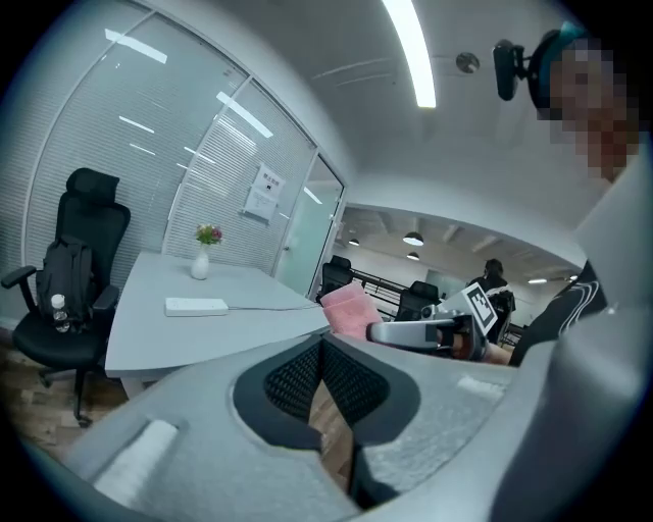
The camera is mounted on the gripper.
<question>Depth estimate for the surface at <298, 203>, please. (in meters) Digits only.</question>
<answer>1.8</answer>
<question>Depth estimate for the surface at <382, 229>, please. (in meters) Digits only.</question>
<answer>5.0</answer>
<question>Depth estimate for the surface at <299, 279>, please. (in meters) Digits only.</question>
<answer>2.3</answer>
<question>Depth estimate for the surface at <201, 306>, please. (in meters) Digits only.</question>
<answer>0.5</answer>
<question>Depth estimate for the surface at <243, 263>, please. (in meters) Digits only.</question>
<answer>1.4</answer>
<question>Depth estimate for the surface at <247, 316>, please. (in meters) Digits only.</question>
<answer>0.6</answer>
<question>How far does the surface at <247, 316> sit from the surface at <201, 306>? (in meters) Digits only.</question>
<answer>0.2</answer>
